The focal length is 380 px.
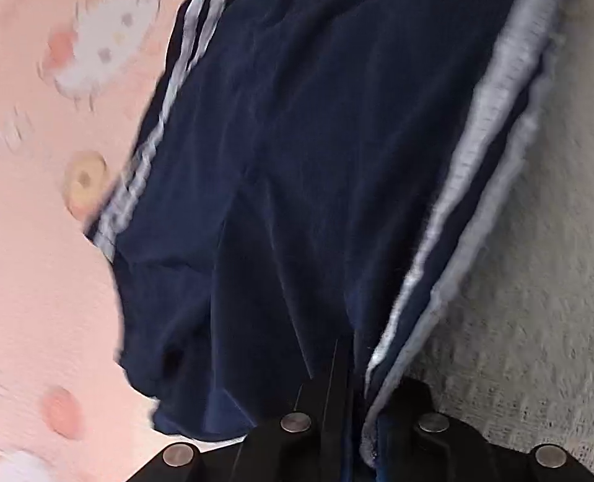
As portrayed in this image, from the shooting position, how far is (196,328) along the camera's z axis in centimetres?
18.2

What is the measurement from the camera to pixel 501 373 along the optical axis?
9.1cm

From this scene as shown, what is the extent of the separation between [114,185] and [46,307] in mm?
178

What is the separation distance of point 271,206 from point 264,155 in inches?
1.01

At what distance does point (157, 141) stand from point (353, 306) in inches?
9.08

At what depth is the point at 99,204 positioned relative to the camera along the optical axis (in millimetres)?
326

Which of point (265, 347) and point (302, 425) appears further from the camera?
point (265, 347)

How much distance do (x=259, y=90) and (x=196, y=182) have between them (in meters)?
0.069

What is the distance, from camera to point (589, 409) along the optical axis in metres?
0.070

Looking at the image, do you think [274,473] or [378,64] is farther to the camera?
[378,64]

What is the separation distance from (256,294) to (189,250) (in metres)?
0.069

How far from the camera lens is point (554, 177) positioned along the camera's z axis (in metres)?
0.088

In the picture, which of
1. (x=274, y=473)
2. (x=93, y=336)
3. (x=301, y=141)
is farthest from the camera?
(x=93, y=336)

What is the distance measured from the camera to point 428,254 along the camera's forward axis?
93 mm

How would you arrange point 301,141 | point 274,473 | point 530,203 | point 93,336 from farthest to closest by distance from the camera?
point 93,336, point 301,141, point 530,203, point 274,473

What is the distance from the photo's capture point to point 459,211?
0.091 m

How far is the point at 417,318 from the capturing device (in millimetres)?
91

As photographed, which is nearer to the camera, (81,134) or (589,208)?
(589,208)

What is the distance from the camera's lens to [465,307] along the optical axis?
0.335 ft

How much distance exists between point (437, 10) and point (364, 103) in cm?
4.3

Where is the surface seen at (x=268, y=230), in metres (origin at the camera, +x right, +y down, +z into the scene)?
(-0.012, -0.004, 0.156)

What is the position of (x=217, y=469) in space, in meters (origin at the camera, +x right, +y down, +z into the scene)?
(-0.019, 0.048, 0.069)

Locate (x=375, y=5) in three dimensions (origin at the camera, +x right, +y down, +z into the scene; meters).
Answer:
(0.027, -0.092, 0.126)
